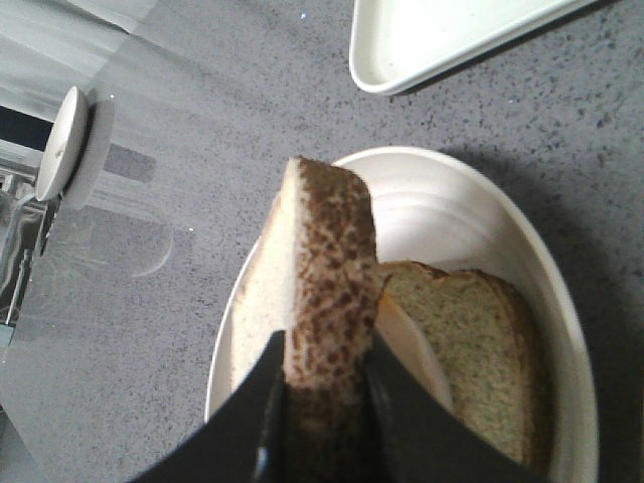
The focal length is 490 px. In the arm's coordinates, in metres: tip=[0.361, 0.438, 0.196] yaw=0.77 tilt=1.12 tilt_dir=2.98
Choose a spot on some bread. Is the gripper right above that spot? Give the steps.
Bread: pixel (475, 321)
Going straight down, the gripper lands at: (486, 387)
Offset right in the picture ≈ 0.000 m
Offset up in the picture ≈ 0.020 m
Picture right, in the arm's axes = (cos(yaw), sin(yaw)) = (cos(0.77), sin(0.77)) = (0.718, 0.696)
Picture up, in the arm's axes = (-sin(yaw), cos(yaw)) = (-0.696, 0.718)
Move = offset right × picture right + offset up × picture up = 0.000 × (0.718, 0.696) + 0.020 × (-0.696, 0.718) = (-0.014, 0.014) m
New position = tip + move = (0.361, 0.438) + (-0.014, 0.014) = (0.347, 0.452) m
Length of the move = √((-0.014)² + 0.014²) = 0.01980 m
Lined up (within 0.02 m)? 0.01980 < 0.02, so yes
